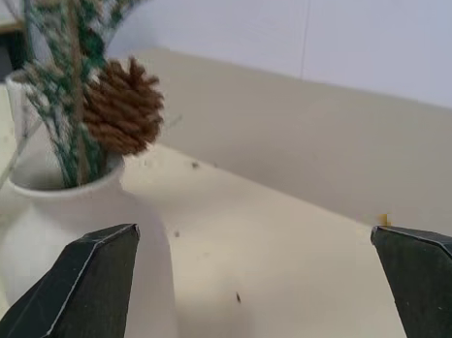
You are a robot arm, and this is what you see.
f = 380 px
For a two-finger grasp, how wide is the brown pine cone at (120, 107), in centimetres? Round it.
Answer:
Approximately 3cm.
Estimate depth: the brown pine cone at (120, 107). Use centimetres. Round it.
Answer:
Approximately 16cm.
